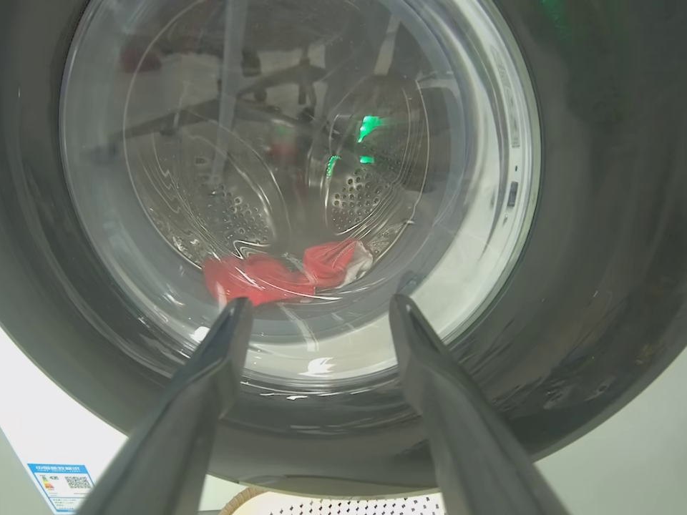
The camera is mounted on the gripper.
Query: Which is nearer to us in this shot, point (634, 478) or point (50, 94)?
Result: Point (50, 94)
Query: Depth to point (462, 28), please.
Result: 240 millimeters
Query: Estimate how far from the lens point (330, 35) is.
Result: 241 millimeters
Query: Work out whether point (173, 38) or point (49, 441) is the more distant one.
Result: Point (49, 441)
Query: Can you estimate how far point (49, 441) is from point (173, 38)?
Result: 411 millimeters
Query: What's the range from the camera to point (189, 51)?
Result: 235 millimeters
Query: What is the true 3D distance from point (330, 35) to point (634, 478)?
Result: 747 millimeters
